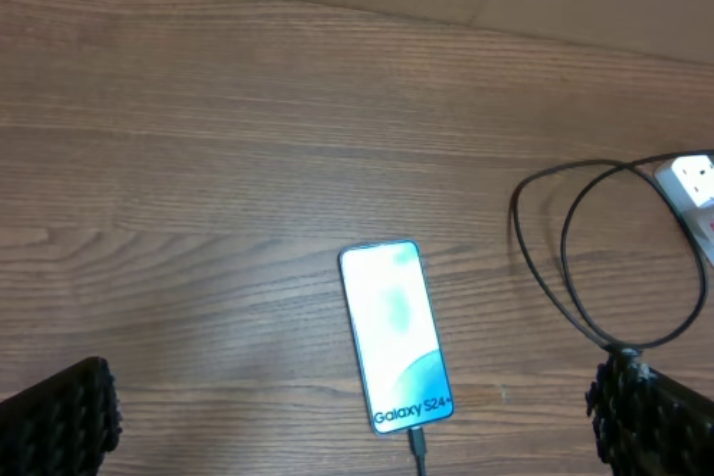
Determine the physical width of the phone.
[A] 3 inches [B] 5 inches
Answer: [A]
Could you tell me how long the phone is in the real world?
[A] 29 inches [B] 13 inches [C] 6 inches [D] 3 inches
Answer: [C]
